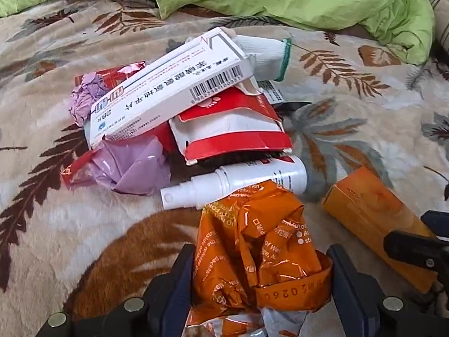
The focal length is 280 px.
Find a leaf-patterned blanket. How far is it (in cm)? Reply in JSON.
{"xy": [96, 247], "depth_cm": 14.0}
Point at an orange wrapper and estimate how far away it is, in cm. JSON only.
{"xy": [258, 271], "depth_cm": 9.4}
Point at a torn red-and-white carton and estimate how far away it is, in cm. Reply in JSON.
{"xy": [238, 119], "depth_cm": 16.5}
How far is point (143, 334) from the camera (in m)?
0.064
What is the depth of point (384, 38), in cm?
61.3
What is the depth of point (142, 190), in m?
0.154
